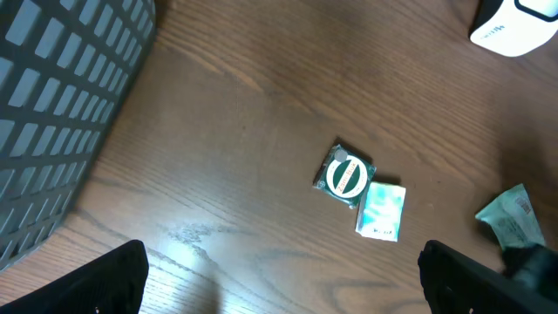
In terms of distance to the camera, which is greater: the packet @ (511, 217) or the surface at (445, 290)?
The packet @ (511, 217)
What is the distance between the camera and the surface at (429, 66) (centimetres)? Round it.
42 cm
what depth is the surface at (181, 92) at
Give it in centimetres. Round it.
38 cm
